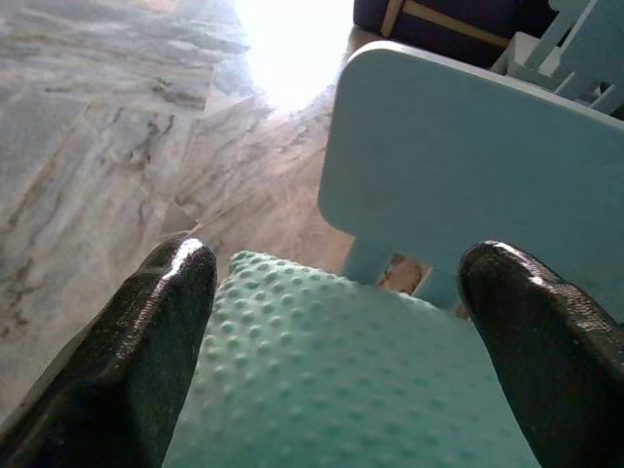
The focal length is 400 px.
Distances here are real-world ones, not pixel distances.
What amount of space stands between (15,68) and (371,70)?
130.5 cm

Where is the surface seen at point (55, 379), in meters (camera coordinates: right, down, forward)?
(-0.037, 0.021, 0.056)

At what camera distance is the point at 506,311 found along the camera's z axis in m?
0.08

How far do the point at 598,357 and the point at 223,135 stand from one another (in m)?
1.21

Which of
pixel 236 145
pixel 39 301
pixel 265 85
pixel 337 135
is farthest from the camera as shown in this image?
pixel 265 85

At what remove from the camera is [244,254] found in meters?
0.46

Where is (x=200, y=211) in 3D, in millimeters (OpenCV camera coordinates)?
(-290, -56, 997)

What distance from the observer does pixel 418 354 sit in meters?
0.35

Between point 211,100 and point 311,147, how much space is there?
361mm

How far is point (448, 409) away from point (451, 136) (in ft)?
0.75

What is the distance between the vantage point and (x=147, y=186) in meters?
1.01

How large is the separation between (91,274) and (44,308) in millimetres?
104

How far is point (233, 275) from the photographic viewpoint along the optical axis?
0.42 m

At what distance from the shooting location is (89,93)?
1175mm

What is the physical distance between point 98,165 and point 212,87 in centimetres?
47.8

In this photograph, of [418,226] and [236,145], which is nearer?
[418,226]

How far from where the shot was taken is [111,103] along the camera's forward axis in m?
1.17

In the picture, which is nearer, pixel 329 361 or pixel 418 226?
pixel 329 361

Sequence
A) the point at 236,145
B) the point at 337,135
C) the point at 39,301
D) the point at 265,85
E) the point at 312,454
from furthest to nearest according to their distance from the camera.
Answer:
the point at 265,85, the point at 236,145, the point at 39,301, the point at 337,135, the point at 312,454

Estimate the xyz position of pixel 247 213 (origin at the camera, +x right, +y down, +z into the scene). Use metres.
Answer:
(-0.177, -0.053, 1.027)

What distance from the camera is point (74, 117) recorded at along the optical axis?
43.37 inches

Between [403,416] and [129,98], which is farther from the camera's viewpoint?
[129,98]

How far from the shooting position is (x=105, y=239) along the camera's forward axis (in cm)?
89.7
